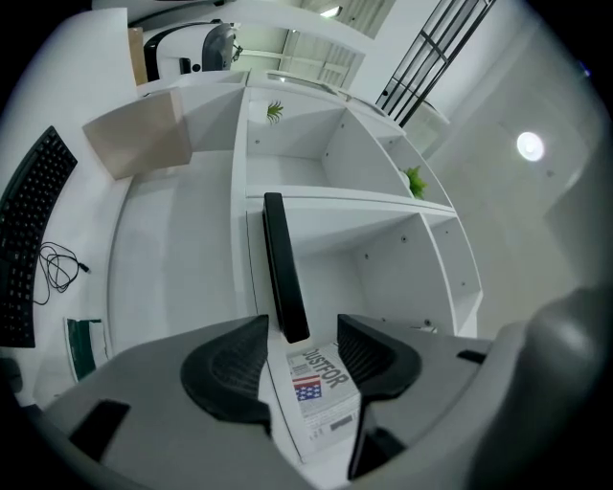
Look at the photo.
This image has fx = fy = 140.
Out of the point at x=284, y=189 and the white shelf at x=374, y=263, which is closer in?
the point at x=284, y=189

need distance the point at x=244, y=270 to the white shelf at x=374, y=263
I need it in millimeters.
346 millimeters

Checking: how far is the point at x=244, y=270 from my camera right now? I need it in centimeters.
11.3 centimeters

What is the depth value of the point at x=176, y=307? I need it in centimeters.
27.7 centimeters

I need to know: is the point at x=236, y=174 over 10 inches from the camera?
no

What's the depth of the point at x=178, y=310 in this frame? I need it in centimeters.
27.7 centimeters

